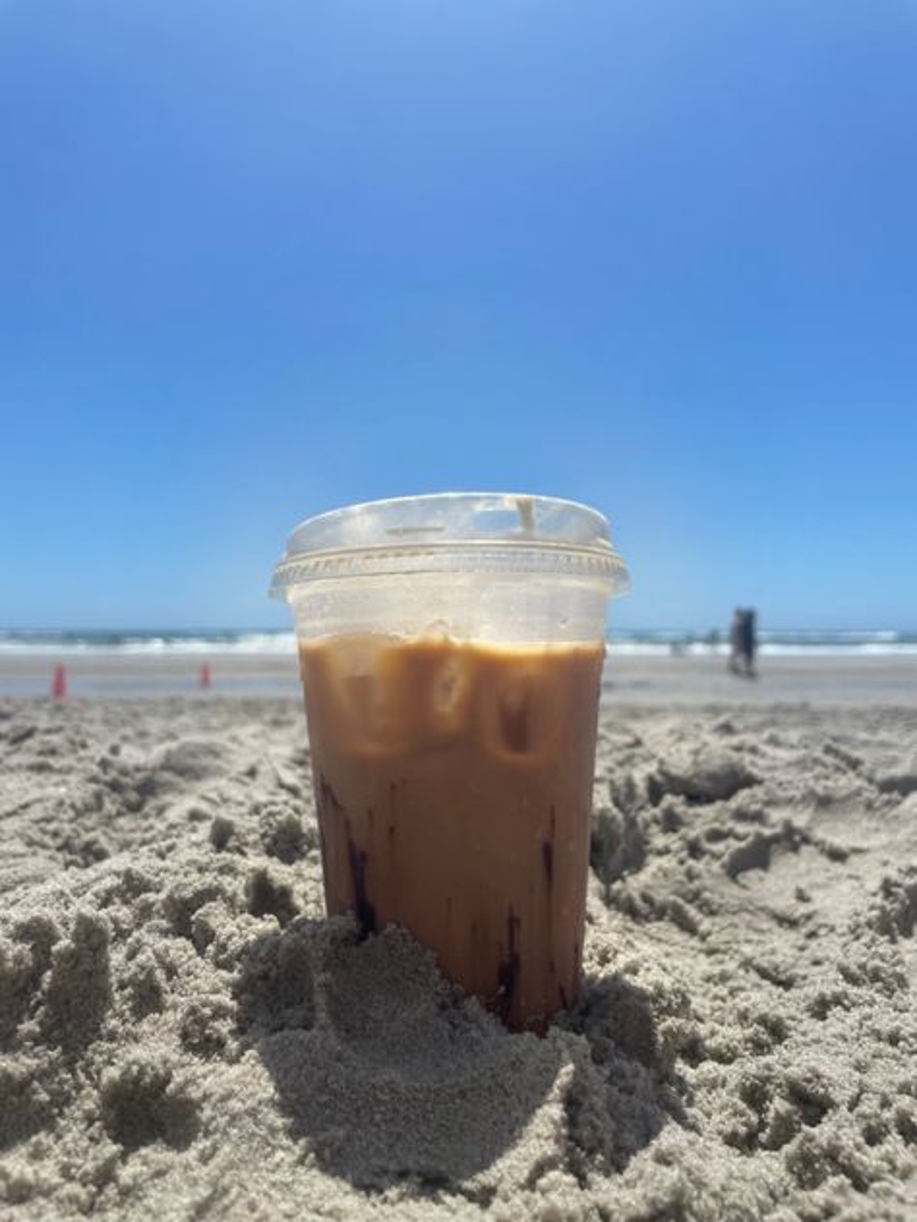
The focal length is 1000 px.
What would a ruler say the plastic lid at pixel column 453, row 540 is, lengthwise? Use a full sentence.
The longest visible dimension of the plastic lid at pixel column 453, row 540 is 93 mm.
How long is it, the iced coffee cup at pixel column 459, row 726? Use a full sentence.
The object referred to as the iced coffee cup at pixel column 459, row 726 is roughly 153 mm long.
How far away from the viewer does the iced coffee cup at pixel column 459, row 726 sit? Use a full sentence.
The distance between the lens and the iced coffee cup at pixel column 459, row 726 is 282 mm.
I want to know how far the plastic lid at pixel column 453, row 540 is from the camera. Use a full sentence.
From the viewpoint of this photo, the plastic lid at pixel column 453, row 540 is 284 mm away.
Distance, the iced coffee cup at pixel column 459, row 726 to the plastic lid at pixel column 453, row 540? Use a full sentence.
The real-world distance between the iced coffee cup at pixel column 459, row 726 and the plastic lid at pixel column 453, row 540 is approximately 52 mm.
